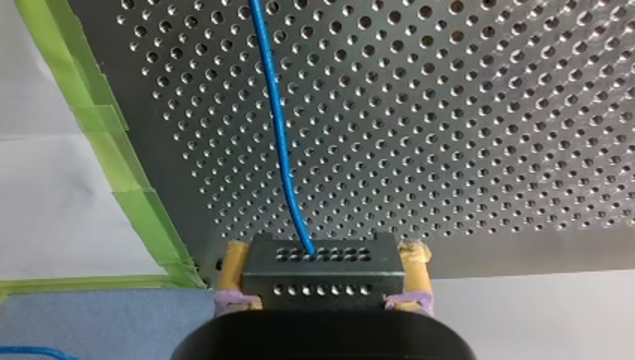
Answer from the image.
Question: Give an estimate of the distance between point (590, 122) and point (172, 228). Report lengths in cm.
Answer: Roughly 38.4cm

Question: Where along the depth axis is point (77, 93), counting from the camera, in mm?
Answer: Roughly 365mm

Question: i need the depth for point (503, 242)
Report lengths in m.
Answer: Roughly 0.430m

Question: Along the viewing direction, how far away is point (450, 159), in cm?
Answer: Roughly 37.4cm

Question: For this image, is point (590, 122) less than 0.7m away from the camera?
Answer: Yes

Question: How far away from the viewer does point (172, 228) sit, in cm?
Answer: Roughly 46.1cm

